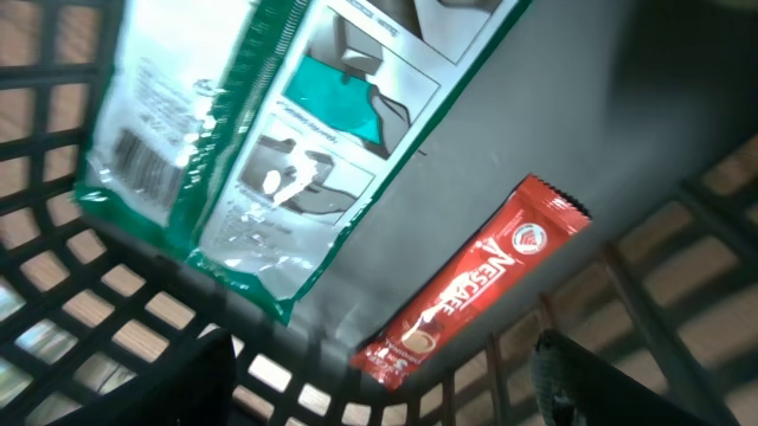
Determine the axial distance between the fingertips and the basket at pixel (x=107, y=308). Reply in plain English.
=> The basket at pixel (x=107, y=308) lies ahead of the gripper tips, along the gripper axis, by 0.092 m.
